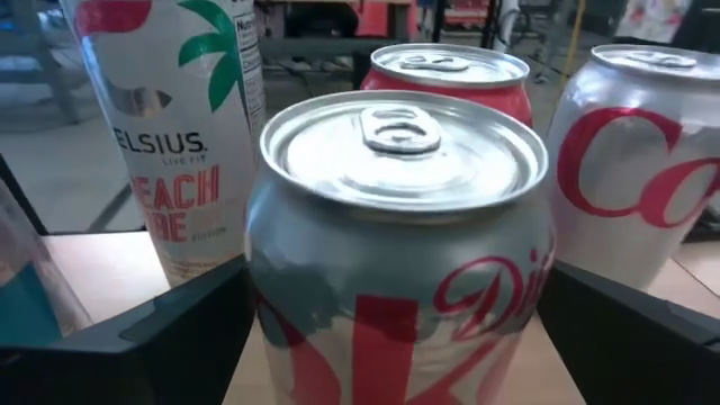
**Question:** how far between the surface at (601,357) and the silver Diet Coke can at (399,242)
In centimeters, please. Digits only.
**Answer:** 5.6

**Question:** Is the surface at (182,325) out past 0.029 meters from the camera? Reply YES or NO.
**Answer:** YES

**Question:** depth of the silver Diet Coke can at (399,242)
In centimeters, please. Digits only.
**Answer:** 6.3

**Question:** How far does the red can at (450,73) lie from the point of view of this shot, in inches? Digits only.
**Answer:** 4.5

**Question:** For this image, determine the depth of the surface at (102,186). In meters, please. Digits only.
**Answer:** 1.928

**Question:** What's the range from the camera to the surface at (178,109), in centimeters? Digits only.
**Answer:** 11.5

